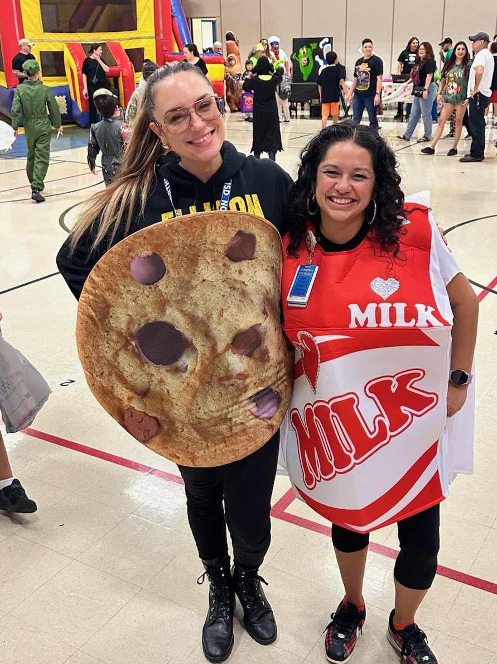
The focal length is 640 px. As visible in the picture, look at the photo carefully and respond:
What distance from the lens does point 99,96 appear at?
6439mm

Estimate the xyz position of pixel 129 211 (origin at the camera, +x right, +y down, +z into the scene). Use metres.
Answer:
(-0.30, -0.31, 1.62)

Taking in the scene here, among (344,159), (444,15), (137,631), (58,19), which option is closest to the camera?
(344,159)

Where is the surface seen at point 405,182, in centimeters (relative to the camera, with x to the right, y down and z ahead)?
(184, -175, 749)

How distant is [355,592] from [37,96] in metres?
7.30

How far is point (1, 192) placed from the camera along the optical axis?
27.9 feet

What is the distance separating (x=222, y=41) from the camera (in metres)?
20.2

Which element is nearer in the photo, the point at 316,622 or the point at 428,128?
the point at 316,622

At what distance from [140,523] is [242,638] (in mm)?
677

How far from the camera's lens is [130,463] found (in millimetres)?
2846

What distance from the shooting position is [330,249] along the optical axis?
5.29 ft

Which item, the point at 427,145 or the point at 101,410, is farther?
the point at 427,145

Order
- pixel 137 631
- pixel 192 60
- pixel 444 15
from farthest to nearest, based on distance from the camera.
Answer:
pixel 444 15
pixel 192 60
pixel 137 631

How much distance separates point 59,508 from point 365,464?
1.47 meters

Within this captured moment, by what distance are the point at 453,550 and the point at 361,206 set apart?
4.47 ft

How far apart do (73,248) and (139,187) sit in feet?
0.77

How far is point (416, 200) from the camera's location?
1.68 metres

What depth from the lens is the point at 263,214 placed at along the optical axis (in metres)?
1.69

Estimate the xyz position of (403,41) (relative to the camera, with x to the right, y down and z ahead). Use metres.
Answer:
(4.24, -7.98, 17.56)

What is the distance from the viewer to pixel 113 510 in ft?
8.37

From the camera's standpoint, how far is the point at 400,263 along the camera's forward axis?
1540mm

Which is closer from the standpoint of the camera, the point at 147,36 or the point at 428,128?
the point at 428,128

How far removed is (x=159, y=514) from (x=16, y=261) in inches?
150
